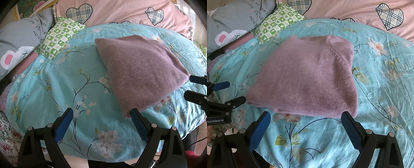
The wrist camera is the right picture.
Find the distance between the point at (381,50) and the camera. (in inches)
That's 11.0 inches.
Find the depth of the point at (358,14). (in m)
Somewhere near 0.346 metres.
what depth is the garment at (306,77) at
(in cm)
Somewhere near 15.6 centimetres.
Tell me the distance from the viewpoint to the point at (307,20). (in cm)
49.2 centimetres from the camera.
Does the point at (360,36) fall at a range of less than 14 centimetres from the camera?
No
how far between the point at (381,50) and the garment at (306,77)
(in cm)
Around 35.1 centimetres.
